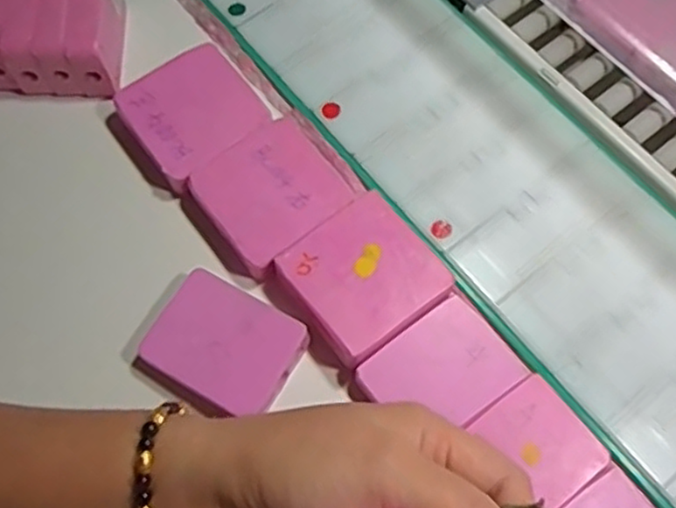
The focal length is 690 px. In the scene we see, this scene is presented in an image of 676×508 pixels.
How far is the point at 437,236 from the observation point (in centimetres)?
37.4

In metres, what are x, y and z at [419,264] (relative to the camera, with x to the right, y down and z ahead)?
(0.041, 0.005, 0.349)

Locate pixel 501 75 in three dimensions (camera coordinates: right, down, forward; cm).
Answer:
(9.7, -10.6, 41.2)

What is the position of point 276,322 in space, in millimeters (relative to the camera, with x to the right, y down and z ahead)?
(-30, 34, 341)

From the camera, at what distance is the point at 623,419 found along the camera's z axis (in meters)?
0.339

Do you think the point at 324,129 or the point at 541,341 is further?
the point at 324,129

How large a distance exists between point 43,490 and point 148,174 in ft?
0.607

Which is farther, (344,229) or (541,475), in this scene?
(344,229)

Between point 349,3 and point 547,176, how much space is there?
0.162m

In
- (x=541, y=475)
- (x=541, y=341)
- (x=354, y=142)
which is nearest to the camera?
(x=541, y=475)

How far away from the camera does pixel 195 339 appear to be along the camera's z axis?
0.338 metres

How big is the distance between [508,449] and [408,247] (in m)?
0.108

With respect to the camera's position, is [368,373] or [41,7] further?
[41,7]

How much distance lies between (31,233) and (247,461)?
0.854 feet

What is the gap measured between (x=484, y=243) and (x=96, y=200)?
24.3cm

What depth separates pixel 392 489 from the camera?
0.746 feet

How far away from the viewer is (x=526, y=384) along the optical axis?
1.098ft

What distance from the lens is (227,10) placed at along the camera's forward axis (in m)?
0.428

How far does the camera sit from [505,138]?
1.308 feet

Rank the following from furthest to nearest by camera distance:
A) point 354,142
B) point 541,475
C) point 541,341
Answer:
point 354,142
point 541,341
point 541,475

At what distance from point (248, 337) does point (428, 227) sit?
0.375 ft

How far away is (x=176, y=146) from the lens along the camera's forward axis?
14.77 inches

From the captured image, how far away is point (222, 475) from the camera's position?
0.797 feet
